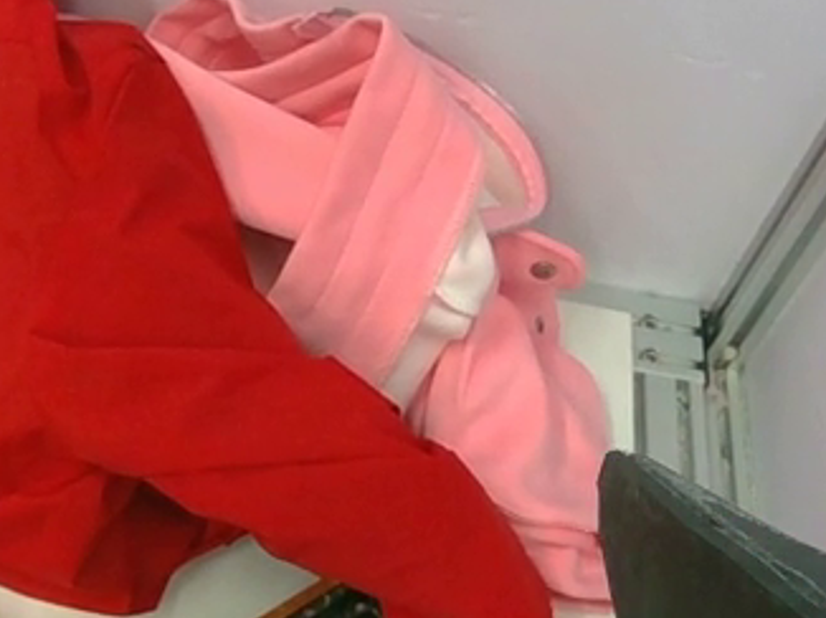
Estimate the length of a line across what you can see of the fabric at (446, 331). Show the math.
Physical span ≈ 31.6 cm
Edges: (307, 15), (563, 594)
Span in the image = √((563 - 307)² + (594 - 15)²) = 633 px
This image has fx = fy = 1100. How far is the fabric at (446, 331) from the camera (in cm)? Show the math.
Distance from the camera = focal length · physical span / span in the image = 1100 · 31.6 / 633 = 54.9 cm
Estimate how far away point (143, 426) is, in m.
0.456
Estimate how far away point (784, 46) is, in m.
0.605
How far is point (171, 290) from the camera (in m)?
0.477
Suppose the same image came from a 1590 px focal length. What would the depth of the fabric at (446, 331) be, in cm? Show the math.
Distance from the camera = focal length · physical span / span in the image = 1590 · 31.6 / 633 = 79.4 cm
